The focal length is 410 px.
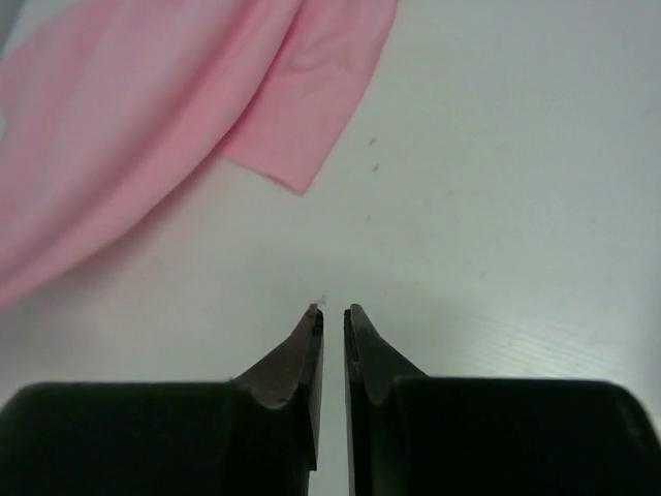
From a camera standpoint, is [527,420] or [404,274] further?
[404,274]

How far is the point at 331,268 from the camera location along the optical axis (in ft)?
1.182

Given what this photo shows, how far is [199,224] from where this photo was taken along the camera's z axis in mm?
408

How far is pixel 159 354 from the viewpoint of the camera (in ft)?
1.274

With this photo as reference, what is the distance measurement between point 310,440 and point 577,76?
37.0cm

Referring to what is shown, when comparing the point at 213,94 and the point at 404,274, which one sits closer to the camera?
the point at 404,274

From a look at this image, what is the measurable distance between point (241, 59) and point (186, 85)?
6.1 centimetres

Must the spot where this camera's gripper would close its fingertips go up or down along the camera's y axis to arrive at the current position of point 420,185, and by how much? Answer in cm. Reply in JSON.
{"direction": "up", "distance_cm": 8.0}

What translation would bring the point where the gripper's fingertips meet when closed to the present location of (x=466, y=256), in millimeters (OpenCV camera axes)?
(109, -18, 182)

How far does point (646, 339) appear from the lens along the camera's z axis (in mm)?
285

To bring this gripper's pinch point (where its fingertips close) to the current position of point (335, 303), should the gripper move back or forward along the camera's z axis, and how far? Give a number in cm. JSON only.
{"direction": "forward", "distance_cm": 20.4}

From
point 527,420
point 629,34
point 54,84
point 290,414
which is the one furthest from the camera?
point 54,84

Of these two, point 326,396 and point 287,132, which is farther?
point 287,132

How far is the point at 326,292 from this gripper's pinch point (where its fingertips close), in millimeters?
208

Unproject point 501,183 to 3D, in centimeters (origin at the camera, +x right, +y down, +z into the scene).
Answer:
(13.8, -5.6, 33.6)

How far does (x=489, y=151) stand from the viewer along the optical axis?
1.130 feet

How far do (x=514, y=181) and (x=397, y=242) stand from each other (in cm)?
10.9

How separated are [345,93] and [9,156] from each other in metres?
0.427

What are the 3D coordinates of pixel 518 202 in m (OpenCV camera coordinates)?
(0.149, -0.040, 0.329)

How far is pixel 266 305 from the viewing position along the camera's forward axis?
369mm

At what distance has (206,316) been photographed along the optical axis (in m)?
0.384

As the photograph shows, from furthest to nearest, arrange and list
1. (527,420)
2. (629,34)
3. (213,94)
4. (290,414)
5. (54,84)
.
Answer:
(54,84) > (213,94) > (629,34) > (290,414) > (527,420)

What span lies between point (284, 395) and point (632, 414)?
0.172 ft

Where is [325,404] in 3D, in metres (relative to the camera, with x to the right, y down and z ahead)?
(-0.008, 0.127, 0.336)

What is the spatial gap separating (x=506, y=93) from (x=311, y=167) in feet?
0.607

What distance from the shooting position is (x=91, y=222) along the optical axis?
0.380 meters

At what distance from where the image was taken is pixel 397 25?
394 millimetres
